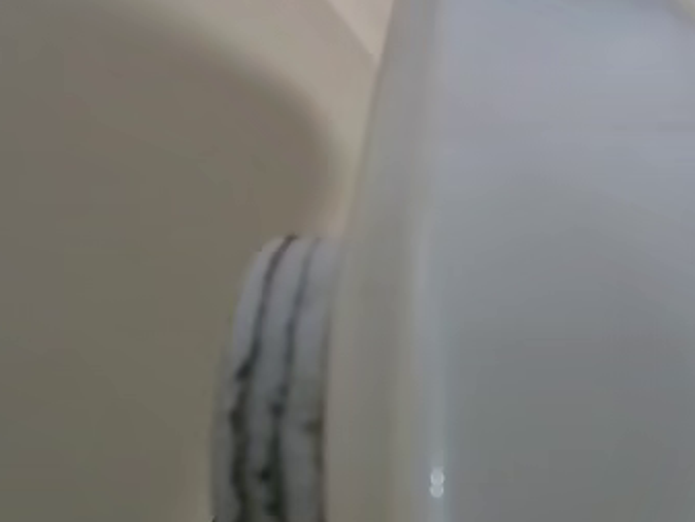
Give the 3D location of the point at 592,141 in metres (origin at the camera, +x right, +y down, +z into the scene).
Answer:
(0.022, -0.011, 0.070)

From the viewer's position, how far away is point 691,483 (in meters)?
0.058

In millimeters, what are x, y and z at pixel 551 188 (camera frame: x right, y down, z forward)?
(17, -6, 67)

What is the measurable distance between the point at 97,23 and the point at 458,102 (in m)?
0.112

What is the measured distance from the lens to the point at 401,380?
62mm

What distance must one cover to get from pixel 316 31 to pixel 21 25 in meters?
0.077

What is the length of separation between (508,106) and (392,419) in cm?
3.2

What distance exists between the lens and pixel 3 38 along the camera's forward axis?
15.0 cm

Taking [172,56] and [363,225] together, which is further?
[172,56]

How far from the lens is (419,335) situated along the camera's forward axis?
6.3cm

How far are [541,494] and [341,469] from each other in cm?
1.6

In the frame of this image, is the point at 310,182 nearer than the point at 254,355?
No

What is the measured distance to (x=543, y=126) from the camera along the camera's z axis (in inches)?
2.84

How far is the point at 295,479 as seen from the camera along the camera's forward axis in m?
0.066

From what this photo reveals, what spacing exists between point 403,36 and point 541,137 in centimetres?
2.3

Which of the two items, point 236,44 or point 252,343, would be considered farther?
point 236,44

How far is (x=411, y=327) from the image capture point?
0.063m

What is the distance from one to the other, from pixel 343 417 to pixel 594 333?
0.069 ft

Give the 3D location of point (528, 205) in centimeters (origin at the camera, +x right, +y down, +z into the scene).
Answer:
(1.5, -0.5, 6.7)

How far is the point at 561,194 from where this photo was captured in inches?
2.64

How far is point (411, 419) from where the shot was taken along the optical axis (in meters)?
0.061
